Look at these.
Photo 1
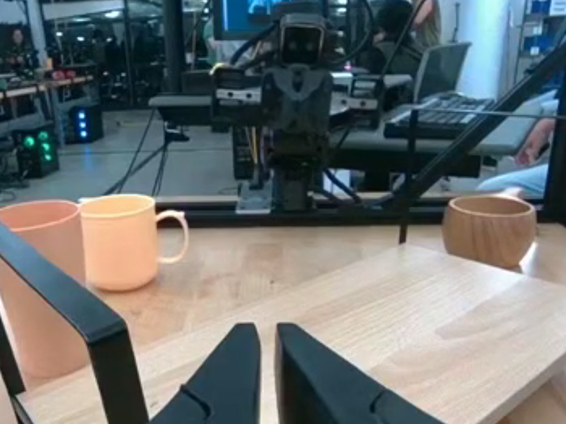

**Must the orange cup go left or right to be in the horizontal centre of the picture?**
Right.

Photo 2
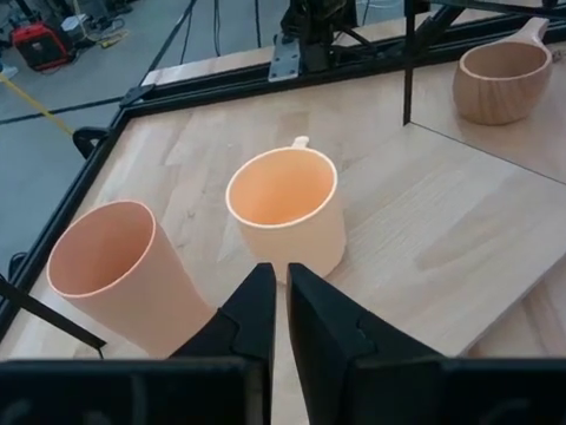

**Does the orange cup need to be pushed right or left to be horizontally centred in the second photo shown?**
Right.

